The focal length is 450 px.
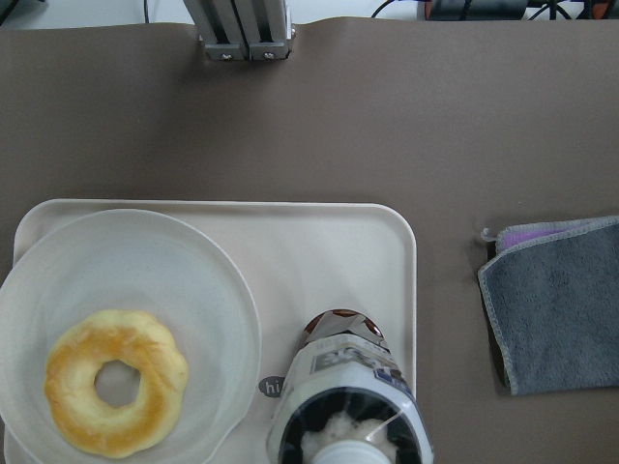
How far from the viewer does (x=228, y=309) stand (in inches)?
13.43

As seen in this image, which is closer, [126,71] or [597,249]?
[597,249]

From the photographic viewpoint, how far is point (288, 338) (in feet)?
1.131

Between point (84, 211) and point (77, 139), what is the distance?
5.9 centimetres

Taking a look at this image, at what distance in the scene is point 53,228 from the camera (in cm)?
35.2

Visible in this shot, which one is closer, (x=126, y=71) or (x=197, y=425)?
(x=197, y=425)

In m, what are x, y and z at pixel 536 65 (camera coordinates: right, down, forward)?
(0.180, -0.132, 0.357)

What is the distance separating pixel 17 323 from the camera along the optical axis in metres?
0.335

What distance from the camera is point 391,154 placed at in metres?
0.354

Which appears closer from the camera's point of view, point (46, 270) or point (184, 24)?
point (46, 270)

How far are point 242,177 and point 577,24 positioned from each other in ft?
0.974

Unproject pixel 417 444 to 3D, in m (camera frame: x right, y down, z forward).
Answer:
(0.040, 0.081, 0.169)

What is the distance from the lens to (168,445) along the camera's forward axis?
33.5 centimetres

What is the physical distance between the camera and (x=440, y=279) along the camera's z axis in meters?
0.348

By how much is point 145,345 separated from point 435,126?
274mm

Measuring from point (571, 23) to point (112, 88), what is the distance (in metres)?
0.373

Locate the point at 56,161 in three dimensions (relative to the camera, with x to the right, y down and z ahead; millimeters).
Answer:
(-203, -55, 357)

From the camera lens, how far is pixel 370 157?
354mm

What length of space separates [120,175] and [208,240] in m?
0.097

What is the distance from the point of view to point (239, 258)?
34.9 centimetres

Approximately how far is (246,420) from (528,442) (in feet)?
0.707
